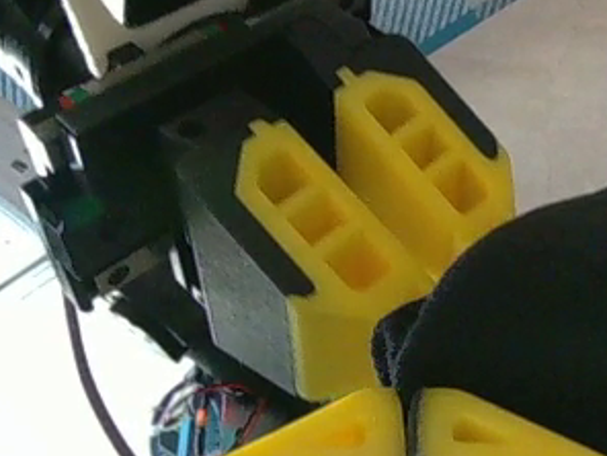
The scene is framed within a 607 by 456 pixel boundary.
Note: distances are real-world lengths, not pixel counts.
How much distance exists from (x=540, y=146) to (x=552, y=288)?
1.439ft

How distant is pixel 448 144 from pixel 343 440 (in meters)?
0.106

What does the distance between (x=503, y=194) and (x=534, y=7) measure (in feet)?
1.717

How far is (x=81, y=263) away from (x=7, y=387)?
668 mm

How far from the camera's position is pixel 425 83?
0.601ft

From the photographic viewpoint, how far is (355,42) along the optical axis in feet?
0.611

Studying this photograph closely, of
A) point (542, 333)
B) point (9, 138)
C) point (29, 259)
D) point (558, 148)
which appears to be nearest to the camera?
point (542, 333)

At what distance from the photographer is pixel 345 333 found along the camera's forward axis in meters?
0.157

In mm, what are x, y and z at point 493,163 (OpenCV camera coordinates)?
(43, -14, 178)

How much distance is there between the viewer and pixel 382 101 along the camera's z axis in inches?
7.10

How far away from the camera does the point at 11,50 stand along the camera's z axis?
232mm

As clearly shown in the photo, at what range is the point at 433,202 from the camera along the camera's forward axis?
17.0cm

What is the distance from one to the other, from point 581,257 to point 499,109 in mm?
490

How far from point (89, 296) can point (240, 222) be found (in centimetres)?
5.3

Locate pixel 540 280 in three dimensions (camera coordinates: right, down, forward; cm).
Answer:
(3.3, 0.7, 10.9)

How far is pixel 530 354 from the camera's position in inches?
3.98

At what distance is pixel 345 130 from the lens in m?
0.181

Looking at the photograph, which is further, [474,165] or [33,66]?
[33,66]

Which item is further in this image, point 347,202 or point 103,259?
point 103,259

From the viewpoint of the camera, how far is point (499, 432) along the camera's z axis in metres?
0.079

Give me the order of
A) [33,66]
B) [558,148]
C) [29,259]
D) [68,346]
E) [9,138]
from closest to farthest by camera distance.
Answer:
[33,66] < [9,138] < [558,148] < [68,346] < [29,259]

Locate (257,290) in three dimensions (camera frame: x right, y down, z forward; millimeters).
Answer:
(-9, 12, 161)

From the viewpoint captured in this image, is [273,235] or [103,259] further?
[103,259]
